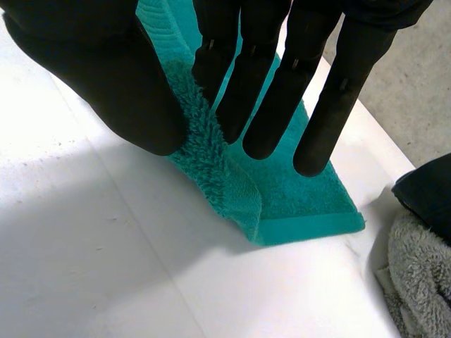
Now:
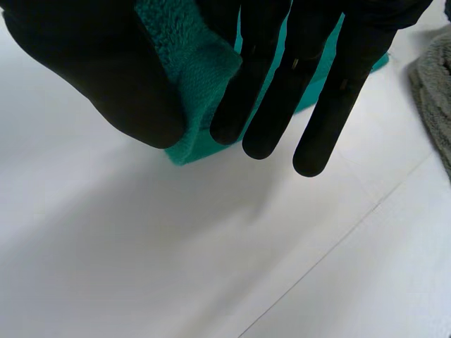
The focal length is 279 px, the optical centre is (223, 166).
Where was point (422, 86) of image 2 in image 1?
[402, 302]
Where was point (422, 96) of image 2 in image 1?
[405, 318]
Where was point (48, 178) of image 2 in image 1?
out of view
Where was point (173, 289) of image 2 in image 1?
out of view
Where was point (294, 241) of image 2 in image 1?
out of view
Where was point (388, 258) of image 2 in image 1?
out of view
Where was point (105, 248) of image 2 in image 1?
out of view
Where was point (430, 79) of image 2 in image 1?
[418, 302]
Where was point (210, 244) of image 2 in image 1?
out of view
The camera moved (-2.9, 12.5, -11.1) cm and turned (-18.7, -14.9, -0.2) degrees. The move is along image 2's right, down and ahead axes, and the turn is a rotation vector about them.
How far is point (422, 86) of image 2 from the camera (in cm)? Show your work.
Same point in image 1: (402, 302)
Lens distortion: small
With the camera's turn undone = (402, 302) rotated by (18.7, 14.9, 0.2) degrees = (497, 220)
Parallax in y = 220 - 86 = 134 px
Pixels from centre = 220 - 166 = 54 px
Depth = (focal length · move down - pixels from centre · move ahead) / parallax = (279 · 12.5 - 54 · (-11.1)) / 134 = (3487.5 - (-599.4)) / 134 = 4086.9 / 134 = 30.5 cm
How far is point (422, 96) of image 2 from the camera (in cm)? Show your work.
Same point in image 1: (405, 318)
Lens distortion: small
With the camera's turn undone = (405, 318) rotated by (18.7, 14.9, 0.2) degrees = (497, 235)
Parallax in y = 235 - 96 = 139 px
Pixels from centre = 235 - 166 = 69 px
Depth = (focal length · move down - pixels from centre · move ahead) / parallax = (279 · 12.5 - 69 · (-11.1)) / 139 = (3487.5 - (-765.9)) / 139 = 4253.4 / 139 = 30.6 cm
